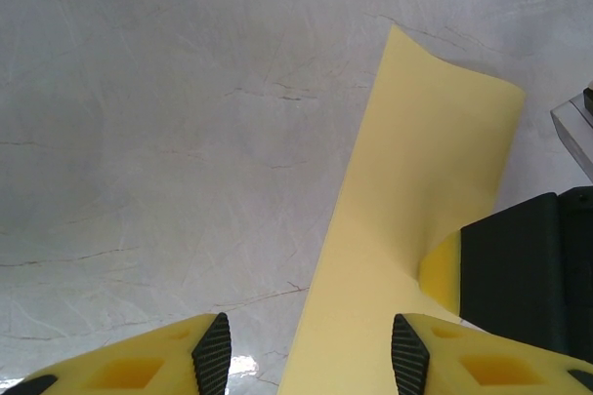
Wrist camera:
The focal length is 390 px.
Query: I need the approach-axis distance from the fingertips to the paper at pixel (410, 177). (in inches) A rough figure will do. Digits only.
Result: 4
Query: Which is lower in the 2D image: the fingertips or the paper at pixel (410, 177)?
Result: The fingertips
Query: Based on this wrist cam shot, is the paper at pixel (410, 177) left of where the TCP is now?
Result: No
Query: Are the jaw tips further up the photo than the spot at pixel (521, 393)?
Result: Yes
